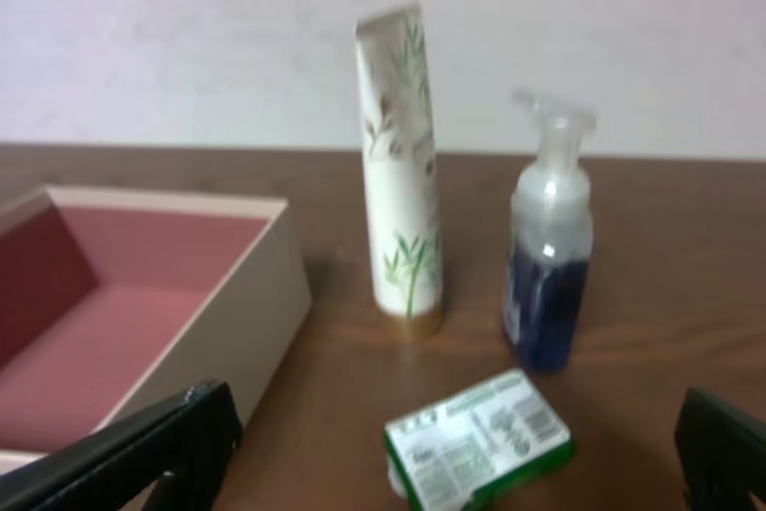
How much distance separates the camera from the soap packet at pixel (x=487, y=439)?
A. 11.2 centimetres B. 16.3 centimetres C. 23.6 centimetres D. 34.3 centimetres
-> C
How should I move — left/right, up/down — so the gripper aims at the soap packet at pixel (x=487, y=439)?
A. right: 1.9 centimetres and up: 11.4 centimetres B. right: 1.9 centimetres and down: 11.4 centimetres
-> B
